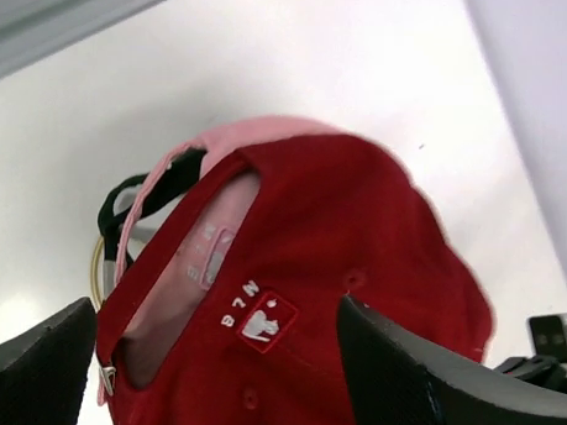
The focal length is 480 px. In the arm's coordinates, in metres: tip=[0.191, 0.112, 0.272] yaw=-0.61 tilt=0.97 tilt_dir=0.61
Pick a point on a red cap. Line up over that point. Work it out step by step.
Red cap: pixel (242, 416)
Spot straight below the gripper: (147, 286)
Gap right in the image ≈ 0.040 m
Gap up in the image ≈ -0.059 m
Image right, in the arm's axes = (cos(yaw), sin(yaw)) = (cos(-0.61), sin(-0.61)) = (0.820, -0.573)
Image up, in the arm's axes = (-sin(yaw), cos(yaw)) = (0.573, 0.820)
Move = gap right × image right + gap up × image up = 0.040 × (0.820, -0.573) + (-0.059) × (0.573, 0.820) = (-0.001, -0.071) m
Goal = tip + move = (0.191, 0.112) + (-0.001, -0.071) = (0.190, 0.041) m
Length of the move = √((-0.001)² + (-0.071)²) = 0.071 m
Lined up before moving (within 0.02 m)? 0.071 ≥ 0.02, so no
